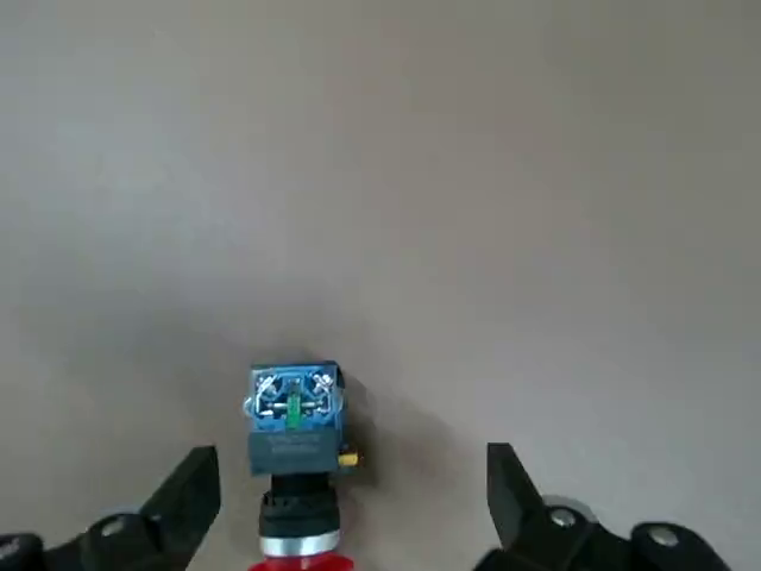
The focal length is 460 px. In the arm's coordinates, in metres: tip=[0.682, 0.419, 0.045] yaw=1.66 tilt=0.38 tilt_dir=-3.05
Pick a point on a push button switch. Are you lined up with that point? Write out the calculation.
Push button switch: at (294, 458)
Going straight down, the gripper lands at: (356, 448)
Error right in the image ≈ -0.019 m
Error up in the image ≈ -0.002 m
Image right, in the arm's axes = (cos(yaw), sin(yaw)) = (cos(1.66), sin(1.66)) = (-0.089, 0.996)
Image up, in the arm's axes = (-sin(yaw), cos(yaw)) = (-0.996, -0.089)
Move = error right × image right + error up × image up = -0.019 × (-0.089, 0.996) + (-0.002) × (-0.996, -0.089) = (0.004, -0.019) m
Goal = tip + move = (0.682, 0.419) + (0.004, -0.019) = (0.686, 0.400) m
Distance to move = √(0.004² + (-0.019)²) = 0.019 m
Lined up (within 0.02 m)? 0.019 < 0.02, so yes
